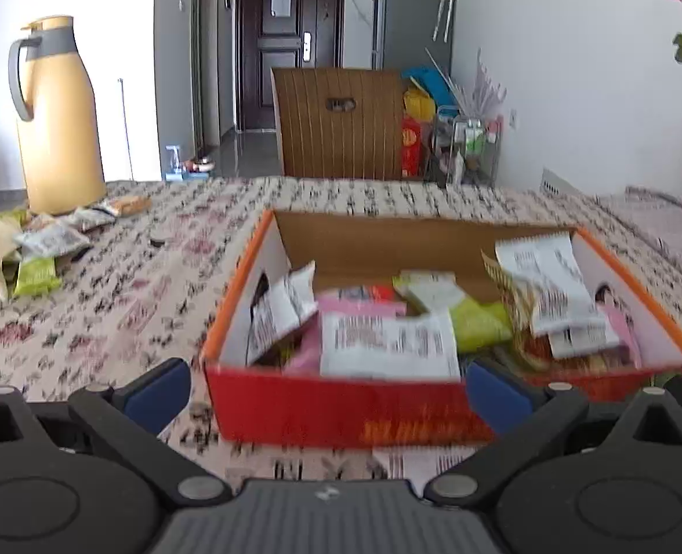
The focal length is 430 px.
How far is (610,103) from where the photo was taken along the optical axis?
1069 millimetres

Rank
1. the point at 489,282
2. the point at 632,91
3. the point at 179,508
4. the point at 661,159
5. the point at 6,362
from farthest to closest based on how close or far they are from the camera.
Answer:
the point at 632,91, the point at 661,159, the point at 489,282, the point at 6,362, the point at 179,508

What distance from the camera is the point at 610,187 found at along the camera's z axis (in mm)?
1116

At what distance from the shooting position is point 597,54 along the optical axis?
3.571ft

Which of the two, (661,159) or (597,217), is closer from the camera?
(597,217)

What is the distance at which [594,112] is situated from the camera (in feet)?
3.826

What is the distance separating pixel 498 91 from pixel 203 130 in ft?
8.662

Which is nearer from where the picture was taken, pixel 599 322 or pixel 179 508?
pixel 179 508

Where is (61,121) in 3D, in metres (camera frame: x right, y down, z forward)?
(-0.409, -0.223, 0.510)

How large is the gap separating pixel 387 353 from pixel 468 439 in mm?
74

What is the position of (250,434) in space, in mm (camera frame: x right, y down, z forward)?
(-54, 96, 246)

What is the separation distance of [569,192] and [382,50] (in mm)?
1940

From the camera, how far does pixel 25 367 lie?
283 millimetres

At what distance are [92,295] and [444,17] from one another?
3019mm

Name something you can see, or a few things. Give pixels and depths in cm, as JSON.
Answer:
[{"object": "box", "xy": [338, 412], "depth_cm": 22.9}, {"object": "jug", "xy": [57, 116], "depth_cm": 50.1}, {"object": "counter", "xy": [152, 295], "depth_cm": 38.9}]

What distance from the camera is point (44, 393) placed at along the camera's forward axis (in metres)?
0.265

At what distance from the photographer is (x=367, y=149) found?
1226mm

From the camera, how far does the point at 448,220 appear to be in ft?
1.338
